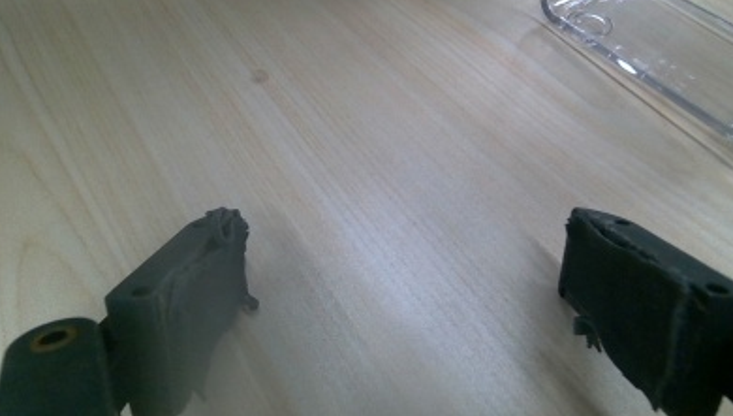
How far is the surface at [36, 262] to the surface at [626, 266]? 138 millimetres
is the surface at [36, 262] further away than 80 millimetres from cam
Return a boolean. true
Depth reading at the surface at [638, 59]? 142 millimetres
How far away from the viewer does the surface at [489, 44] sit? 146 millimetres
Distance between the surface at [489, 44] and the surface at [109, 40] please 139 millimetres
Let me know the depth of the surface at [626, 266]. 72 millimetres
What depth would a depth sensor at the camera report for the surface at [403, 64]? 142 millimetres
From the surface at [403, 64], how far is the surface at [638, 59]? 82 millimetres
